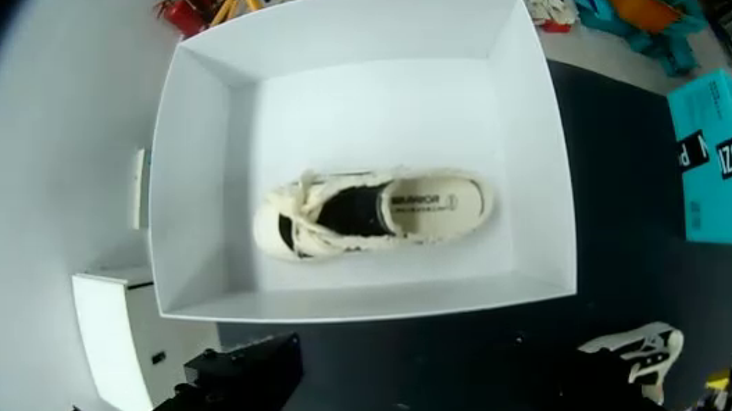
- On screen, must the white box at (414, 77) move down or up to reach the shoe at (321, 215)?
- Down
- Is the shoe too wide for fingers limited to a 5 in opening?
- No
